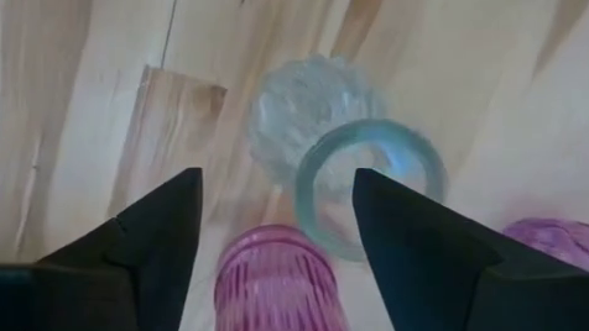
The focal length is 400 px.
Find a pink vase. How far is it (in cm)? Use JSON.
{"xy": [276, 290], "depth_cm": 17.1}
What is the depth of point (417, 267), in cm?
7.5
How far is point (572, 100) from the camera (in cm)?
21.0
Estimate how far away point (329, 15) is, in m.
0.198
